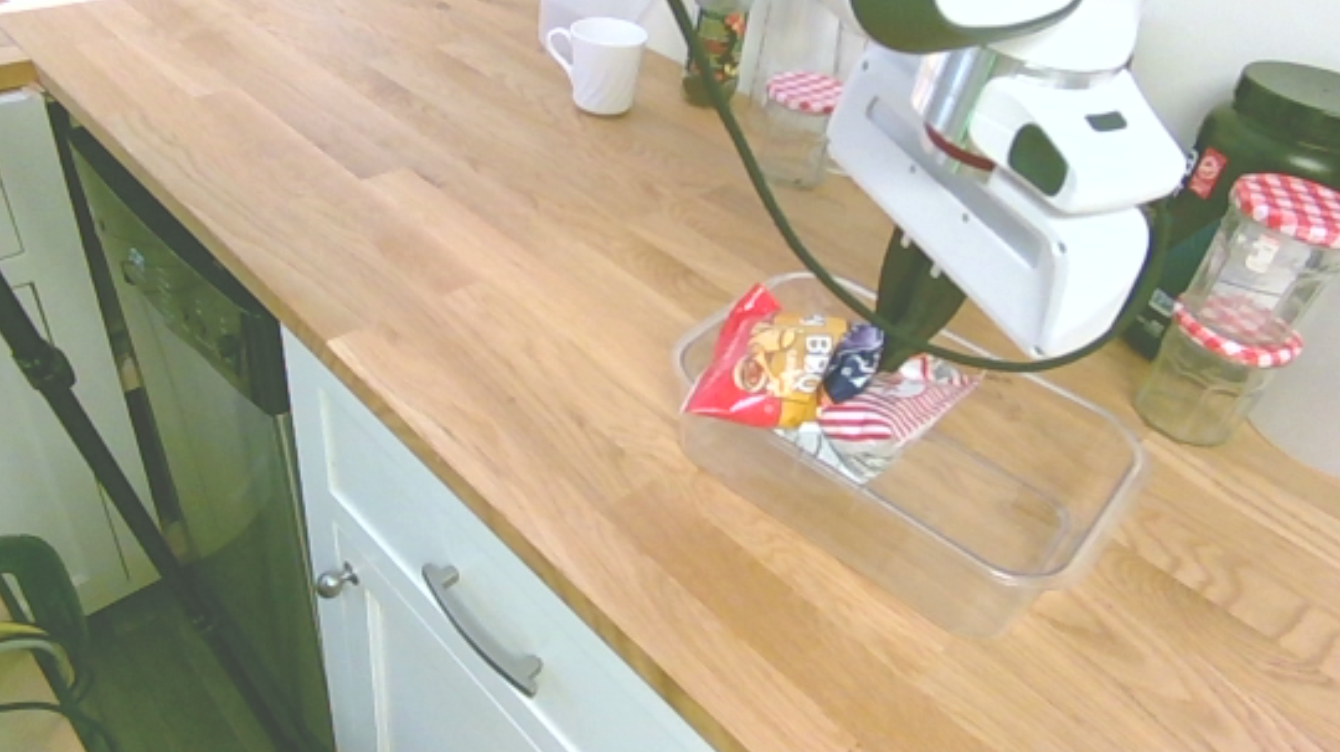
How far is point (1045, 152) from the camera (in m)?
0.411
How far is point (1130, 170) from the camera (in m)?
0.402
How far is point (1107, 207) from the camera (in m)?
0.407
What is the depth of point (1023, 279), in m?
0.454
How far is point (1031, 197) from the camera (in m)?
0.429
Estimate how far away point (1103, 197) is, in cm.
40.1
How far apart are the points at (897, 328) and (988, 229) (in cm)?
10.2
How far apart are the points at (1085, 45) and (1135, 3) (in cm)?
2.4
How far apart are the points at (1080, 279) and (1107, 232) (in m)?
0.023
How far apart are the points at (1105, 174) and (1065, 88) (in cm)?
4.5
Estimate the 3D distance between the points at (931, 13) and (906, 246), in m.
0.204
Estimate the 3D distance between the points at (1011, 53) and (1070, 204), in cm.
7.0
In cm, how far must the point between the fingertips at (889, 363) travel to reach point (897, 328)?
3.7
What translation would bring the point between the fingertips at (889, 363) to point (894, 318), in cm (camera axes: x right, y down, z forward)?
-0.6, -2.7, -2.8
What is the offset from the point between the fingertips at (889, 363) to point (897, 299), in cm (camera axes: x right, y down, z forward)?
-0.6, -3.8, -3.5
